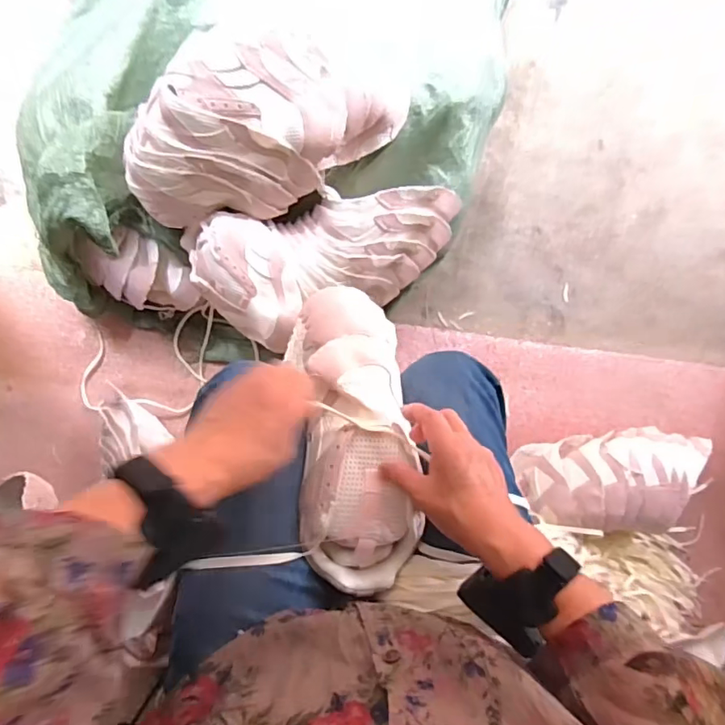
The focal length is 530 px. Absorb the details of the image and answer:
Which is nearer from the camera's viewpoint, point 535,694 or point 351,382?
point 535,694

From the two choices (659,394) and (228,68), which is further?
(659,394)

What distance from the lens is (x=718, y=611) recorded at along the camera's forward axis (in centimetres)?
94.4

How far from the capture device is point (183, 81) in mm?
714

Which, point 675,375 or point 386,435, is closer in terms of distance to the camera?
point 386,435

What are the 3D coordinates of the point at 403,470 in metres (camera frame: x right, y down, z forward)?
(0.033, 0.091, 0.421)

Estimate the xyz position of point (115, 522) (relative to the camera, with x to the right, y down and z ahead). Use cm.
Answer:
(-13.7, 9.1, 28.1)

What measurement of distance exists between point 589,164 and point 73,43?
965mm

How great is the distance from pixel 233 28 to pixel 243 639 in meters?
0.674

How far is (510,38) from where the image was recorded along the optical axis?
4.194ft

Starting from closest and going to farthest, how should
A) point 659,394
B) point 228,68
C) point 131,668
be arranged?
point 131,668
point 228,68
point 659,394

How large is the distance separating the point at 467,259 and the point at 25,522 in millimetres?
944

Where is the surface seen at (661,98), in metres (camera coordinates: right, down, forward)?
(0.701, -0.597, 1.363)

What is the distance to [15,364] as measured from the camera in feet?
2.969

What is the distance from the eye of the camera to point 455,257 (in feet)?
3.574

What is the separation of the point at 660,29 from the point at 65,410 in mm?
1610

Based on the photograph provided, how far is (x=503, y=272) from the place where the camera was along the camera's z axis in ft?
3.573

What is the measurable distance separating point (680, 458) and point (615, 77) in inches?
37.40

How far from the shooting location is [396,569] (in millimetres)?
457

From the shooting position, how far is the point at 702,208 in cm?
122.5

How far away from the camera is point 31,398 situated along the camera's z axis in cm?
89.3

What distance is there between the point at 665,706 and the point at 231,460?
29.8cm

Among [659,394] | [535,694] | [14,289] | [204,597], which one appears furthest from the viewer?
[659,394]
